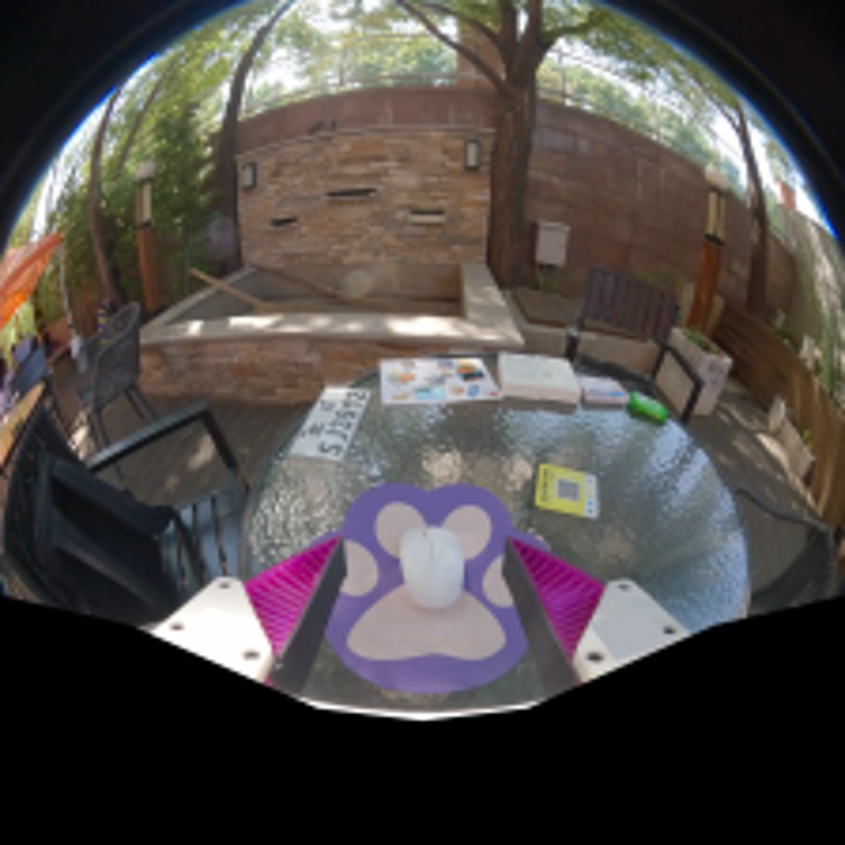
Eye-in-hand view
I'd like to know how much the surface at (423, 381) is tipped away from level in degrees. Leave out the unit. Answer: 1
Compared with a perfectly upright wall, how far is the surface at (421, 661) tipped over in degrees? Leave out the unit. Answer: 90
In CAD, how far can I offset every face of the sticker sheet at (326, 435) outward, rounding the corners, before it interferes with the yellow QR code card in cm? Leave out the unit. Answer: 27
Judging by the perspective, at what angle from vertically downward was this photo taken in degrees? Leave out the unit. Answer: 52
